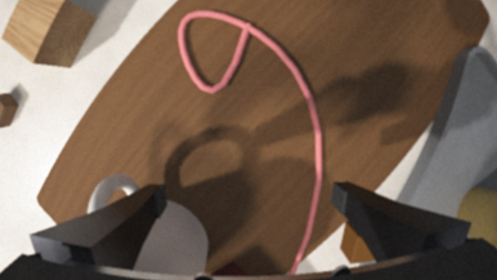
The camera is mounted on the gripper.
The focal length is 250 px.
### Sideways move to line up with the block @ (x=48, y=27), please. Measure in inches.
Left by 5.4 inches.

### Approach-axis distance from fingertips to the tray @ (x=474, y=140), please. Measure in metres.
0.058 metres.

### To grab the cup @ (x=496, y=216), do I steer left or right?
Right.

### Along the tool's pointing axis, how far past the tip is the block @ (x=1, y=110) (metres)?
0.041 metres.

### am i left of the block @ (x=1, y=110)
No.

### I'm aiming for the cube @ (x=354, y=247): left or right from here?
Right.

